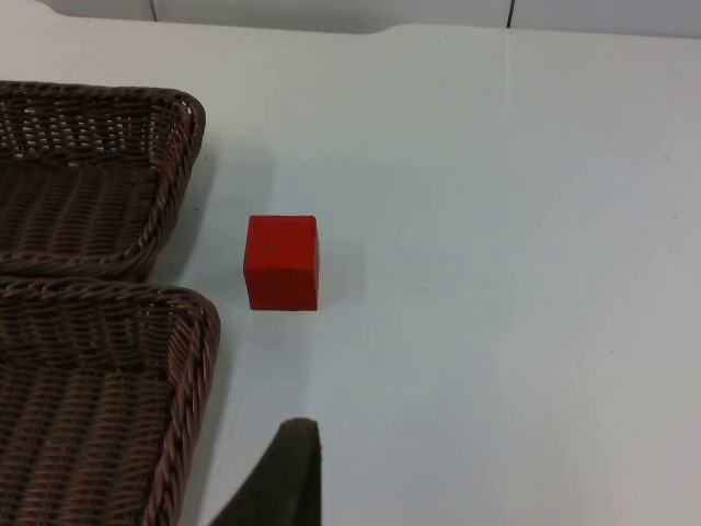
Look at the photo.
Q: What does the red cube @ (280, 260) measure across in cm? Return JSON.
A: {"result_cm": 5.0}
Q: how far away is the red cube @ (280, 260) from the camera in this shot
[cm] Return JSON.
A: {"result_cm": 44.8}
